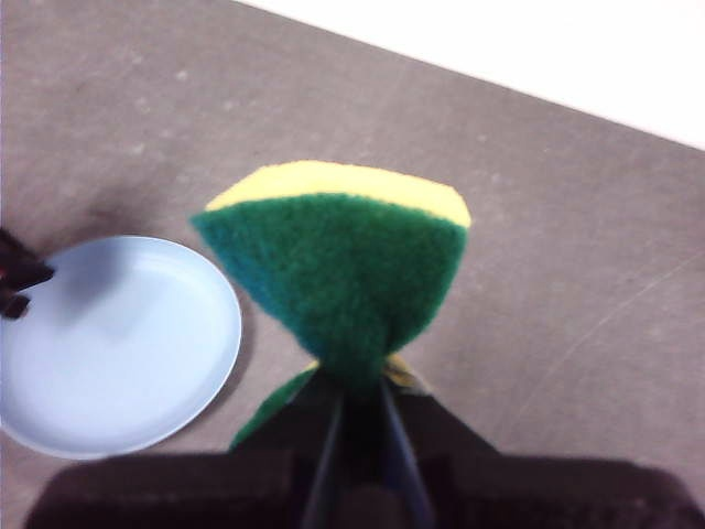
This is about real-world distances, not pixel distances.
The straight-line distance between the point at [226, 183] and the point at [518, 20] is 45 cm.
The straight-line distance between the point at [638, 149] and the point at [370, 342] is 73 cm.
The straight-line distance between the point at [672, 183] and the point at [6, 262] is 75 cm.
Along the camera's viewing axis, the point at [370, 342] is 11 cm out.
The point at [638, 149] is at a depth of 70 cm.
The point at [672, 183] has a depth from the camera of 67 cm.
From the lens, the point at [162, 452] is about 40 cm away.
